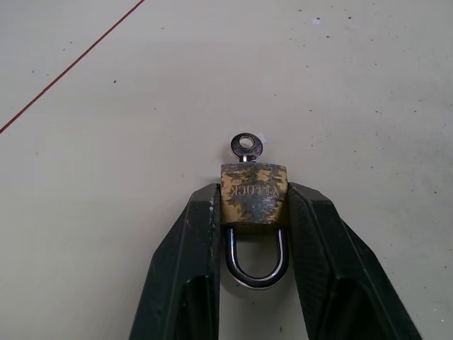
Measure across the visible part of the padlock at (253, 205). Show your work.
Physical size ~ 5.3 cm
Opposite edges: (252, 134), (255, 289)
Size in the image = sqrt((255 - 252)**2 + (289 - 134)**2) = 155 px
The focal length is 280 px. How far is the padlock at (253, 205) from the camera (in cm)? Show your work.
Depth = focal length * physical size / size in the image = 280 * 5.3 / 155 = 9.6 cm
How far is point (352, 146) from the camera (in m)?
0.12
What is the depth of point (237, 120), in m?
0.12
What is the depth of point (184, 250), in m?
0.07
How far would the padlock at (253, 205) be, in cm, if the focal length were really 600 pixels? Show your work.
Depth = focal length * physical size / size in the image = 600 * 5.3 / 155 = 20.5 cm
